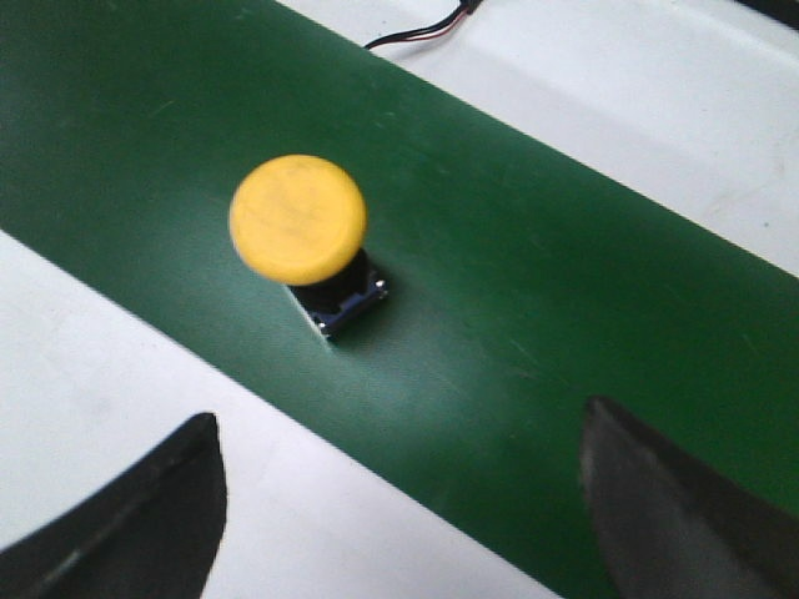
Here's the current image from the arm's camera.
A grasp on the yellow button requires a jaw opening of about 1.3 inches.
